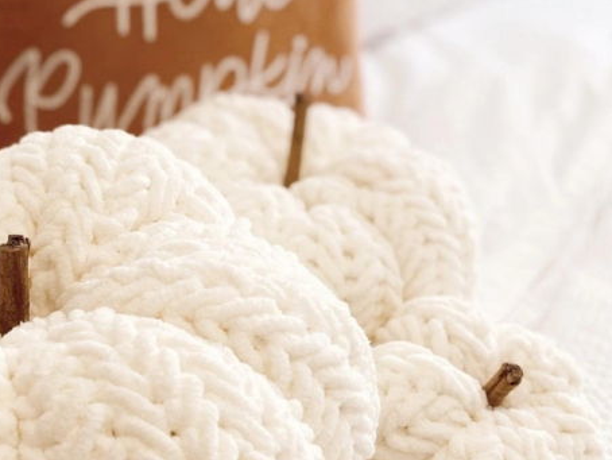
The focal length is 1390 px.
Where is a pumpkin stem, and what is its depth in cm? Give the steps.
Location: (297, 138)
Opposite edges: (291, 182), (302, 93)
Span in pixels = sqrt((302 - 291)**2 + (182 - 93)**2) = 90 px
Real span ~ 5.5 cm
Distance from the camera = focal length * real span / span in pixels = 1390 * 5.5 / 90 = 84.9 cm
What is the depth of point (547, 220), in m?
1.049
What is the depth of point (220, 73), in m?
1.046
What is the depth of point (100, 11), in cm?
98.9
